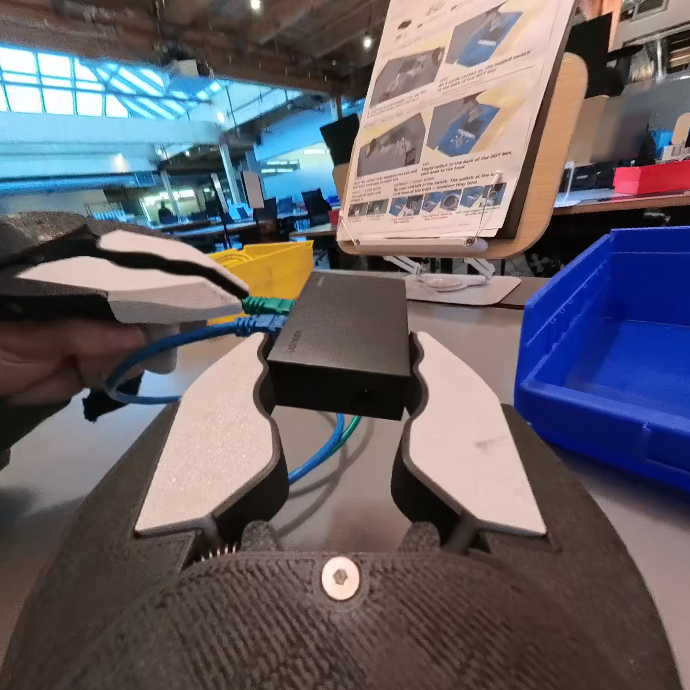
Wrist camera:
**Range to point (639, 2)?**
about 4.47 metres

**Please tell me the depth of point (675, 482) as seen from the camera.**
about 0.17 metres

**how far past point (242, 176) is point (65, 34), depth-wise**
about 0.85 metres

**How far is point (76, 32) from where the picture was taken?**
about 3.93 metres

